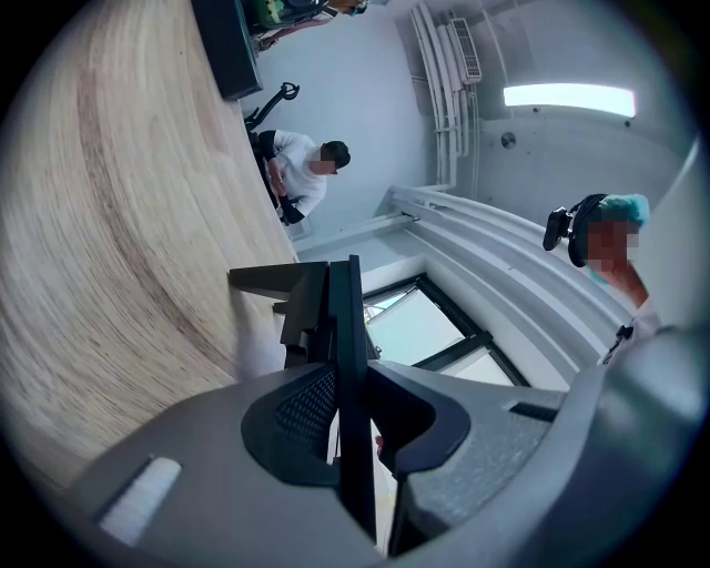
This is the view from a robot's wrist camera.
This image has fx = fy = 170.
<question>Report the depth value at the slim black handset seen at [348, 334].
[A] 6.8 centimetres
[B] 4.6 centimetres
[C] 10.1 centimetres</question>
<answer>C</answer>
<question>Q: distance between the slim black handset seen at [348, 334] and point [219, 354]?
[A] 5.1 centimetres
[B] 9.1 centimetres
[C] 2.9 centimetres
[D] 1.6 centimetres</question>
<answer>B</answer>
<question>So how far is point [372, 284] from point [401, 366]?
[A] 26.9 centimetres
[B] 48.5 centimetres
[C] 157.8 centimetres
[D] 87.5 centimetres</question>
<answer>C</answer>
